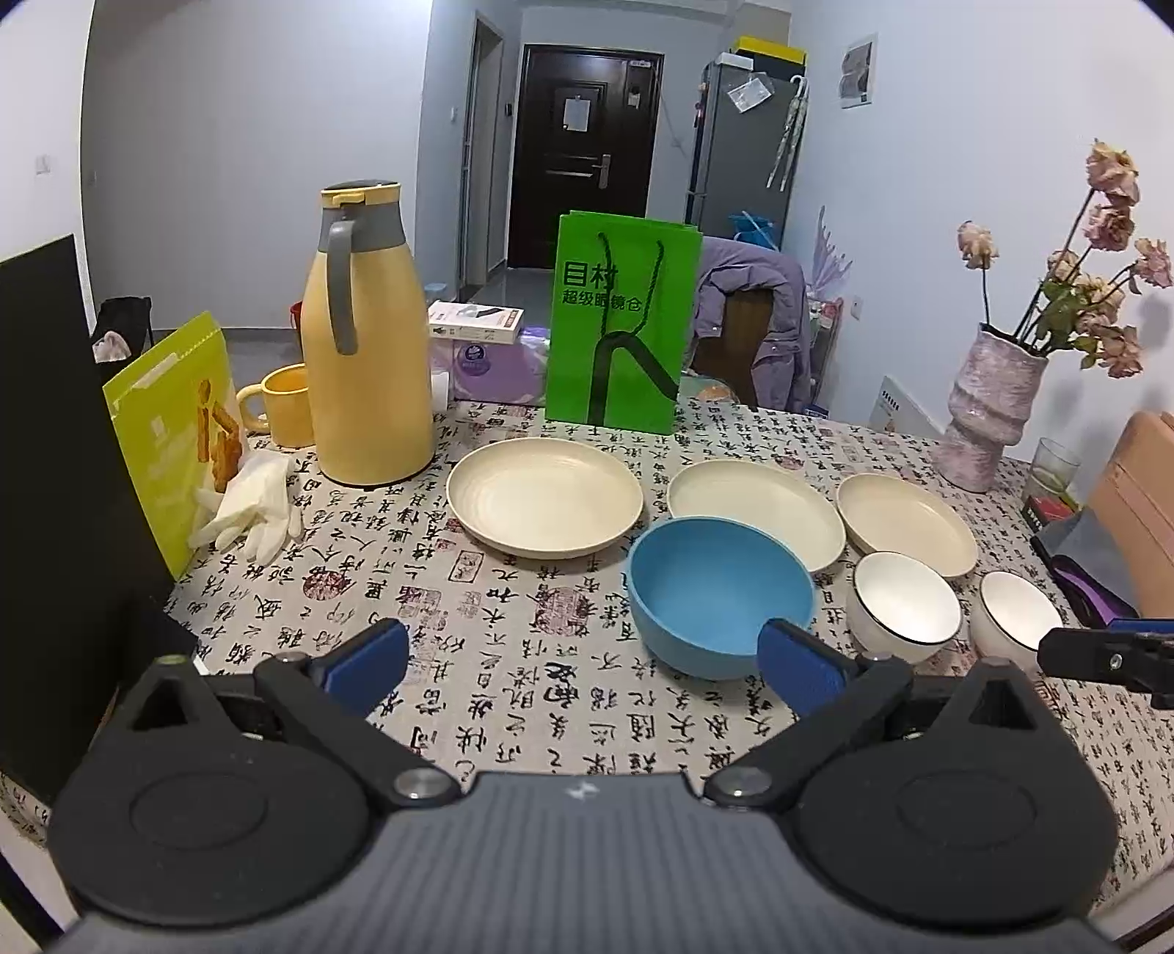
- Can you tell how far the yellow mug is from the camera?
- about 24.1 inches
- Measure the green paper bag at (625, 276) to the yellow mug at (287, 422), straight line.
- about 18.0 inches
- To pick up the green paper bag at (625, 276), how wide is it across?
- about 6.8 inches
